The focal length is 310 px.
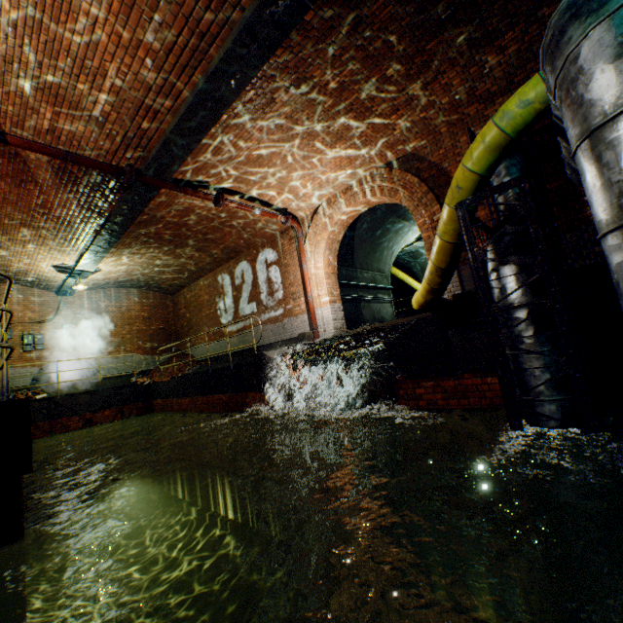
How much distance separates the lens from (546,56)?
192cm

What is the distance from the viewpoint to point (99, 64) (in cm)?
462

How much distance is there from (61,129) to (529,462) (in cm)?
872

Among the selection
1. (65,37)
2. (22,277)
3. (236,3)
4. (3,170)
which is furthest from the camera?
(22,277)

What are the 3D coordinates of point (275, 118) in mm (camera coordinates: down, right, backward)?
(-3838, -706, -6188)

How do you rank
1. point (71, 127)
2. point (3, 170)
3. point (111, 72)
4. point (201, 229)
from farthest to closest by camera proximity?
point (201, 229), point (3, 170), point (71, 127), point (111, 72)

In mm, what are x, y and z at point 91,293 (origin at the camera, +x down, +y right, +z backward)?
(-822, -10025, -14227)

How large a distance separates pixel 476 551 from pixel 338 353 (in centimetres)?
460

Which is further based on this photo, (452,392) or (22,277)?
(22,277)

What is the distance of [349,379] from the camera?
634cm

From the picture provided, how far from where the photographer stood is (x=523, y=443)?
3.31 meters

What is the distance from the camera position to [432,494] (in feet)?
16.7

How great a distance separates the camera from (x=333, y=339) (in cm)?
928

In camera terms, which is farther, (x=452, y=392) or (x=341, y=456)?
(x=341, y=456)

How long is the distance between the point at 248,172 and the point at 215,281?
22.8 feet

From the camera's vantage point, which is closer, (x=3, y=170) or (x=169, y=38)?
(x=169, y=38)

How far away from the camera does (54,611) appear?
712cm

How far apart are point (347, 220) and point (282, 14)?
5.85 m

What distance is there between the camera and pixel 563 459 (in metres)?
3.14

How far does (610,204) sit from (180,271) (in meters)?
14.5

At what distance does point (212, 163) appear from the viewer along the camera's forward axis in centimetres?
706

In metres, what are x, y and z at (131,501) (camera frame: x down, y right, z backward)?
(7.16, -6.76, -11.72)

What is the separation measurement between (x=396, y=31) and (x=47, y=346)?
15524mm
